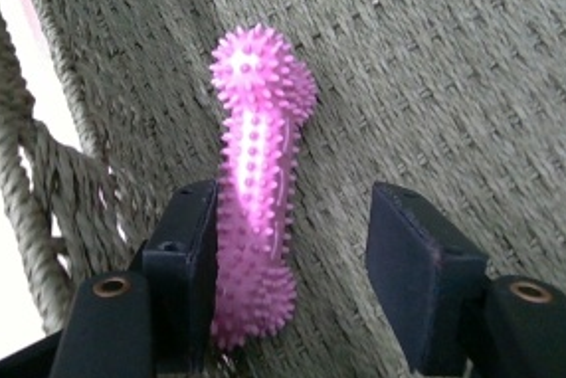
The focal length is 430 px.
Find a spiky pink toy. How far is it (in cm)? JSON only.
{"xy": [264, 82], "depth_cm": 15.3}
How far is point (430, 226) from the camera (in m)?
0.079
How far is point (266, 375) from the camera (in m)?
0.192
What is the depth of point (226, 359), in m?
0.181
